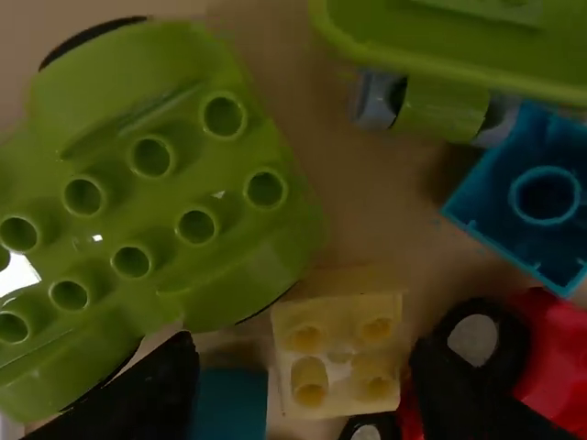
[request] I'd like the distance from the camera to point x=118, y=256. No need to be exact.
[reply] Close to 0.08 m.
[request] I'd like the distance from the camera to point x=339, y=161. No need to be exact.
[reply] Close to 0.10 m.
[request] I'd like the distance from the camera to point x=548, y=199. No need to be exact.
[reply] Close to 0.08 m.
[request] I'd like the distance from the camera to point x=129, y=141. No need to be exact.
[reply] Close to 0.07 m.
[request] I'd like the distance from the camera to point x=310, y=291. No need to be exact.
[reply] Close to 0.09 m.
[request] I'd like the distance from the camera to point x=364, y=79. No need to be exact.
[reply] Close to 0.08 m.
